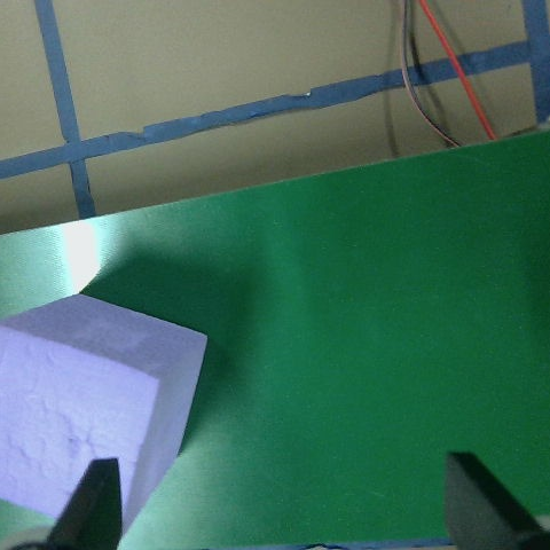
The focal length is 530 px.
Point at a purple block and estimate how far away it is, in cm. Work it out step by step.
Pixel: (76, 419)
Opposite edges: (50, 517), (105, 303)
Span in the image = √((105 - 50)² + (517 - 303)²) = 221 px
Actual span ≈ 8.1 cm
Depth = focal length · actual span / span in the image = 530 · 8.1 / 221 = 19.4 cm
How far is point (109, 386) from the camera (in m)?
0.175
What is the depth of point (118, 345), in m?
0.187
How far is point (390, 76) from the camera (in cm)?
25.5
